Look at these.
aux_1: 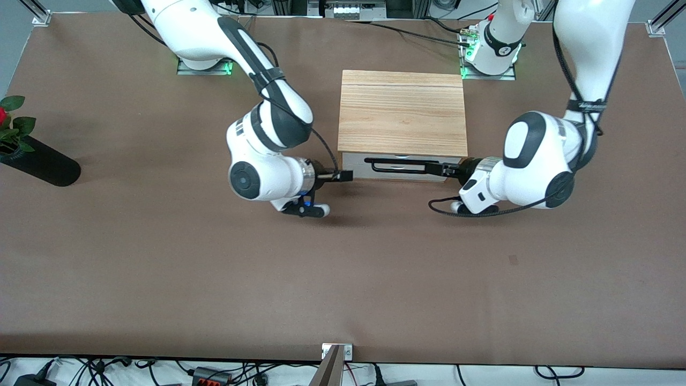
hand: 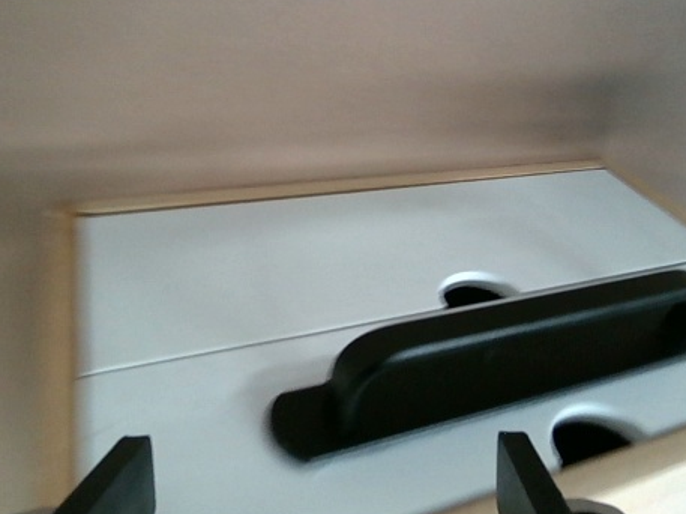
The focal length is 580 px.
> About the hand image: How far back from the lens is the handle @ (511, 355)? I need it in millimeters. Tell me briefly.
Approximately 215 millimeters.
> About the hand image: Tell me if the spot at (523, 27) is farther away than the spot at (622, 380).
yes
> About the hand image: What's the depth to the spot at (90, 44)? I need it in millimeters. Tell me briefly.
About 247 millimeters.
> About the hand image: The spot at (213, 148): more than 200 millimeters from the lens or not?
yes
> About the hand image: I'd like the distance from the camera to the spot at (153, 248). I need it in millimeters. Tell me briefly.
I'd say 281 millimeters.
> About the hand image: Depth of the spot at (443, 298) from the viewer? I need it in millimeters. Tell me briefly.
Around 276 millimeters.
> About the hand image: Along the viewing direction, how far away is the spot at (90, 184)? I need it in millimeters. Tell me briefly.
It's roughly 287 millimeters from the lens.
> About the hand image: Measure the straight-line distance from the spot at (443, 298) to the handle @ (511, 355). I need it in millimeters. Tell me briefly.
65 millimeters
